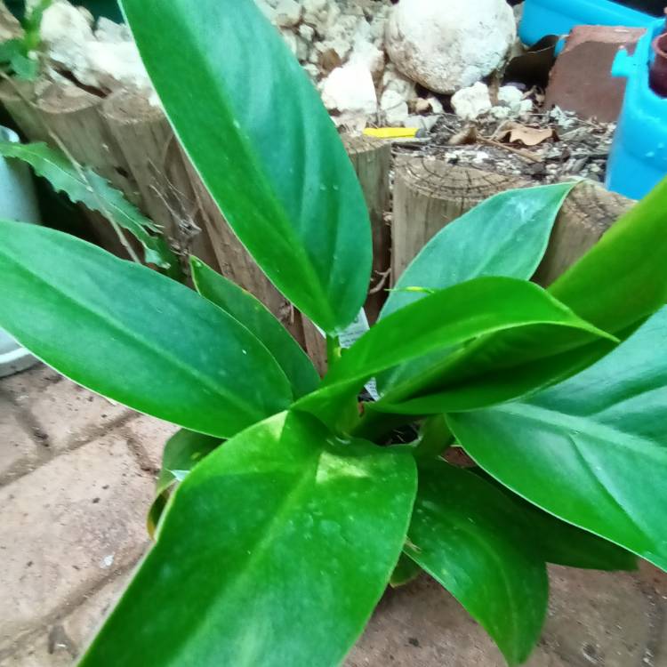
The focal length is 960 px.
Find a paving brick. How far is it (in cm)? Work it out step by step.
Position in the image: (590, 72)
Endpoints: (573, 110), (611, 26)
Size in pixels = sqrt((611 - 573)^2 + (110 - 26)^2) = 92 px
True size ≈ 10.8 cm
Depth = focal length * true size / size in pixels = 960 * 10.8 / 92 = 112.7 cm
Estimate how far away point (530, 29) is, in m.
1.272
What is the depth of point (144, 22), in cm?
54.2
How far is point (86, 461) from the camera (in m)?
0.901
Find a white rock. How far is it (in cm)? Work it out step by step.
Position in the image: (350, 94)
Endpoints: (344, 65), (358, 129)
Size in pixels = sqrt((358 - 344)^2 + (129 - 65)^2) = 66 px
True size ≈ 7.9 cm
Depth = focal length * true size / size in pixels = 960 * 7.9 / 66 = 114.9 cm
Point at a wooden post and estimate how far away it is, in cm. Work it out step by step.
Position in the image: (378, 205)
Endpoints: (323, 373), (383, 141)
Size in pixels = sqrt((383 - 323)^2 + (373 - 141)^2) = 240 px
True size ≈ 19.2 cm
Depth = focal length * true size / size in pixels = 960 * 19.2 / 240 = 76.8 cm
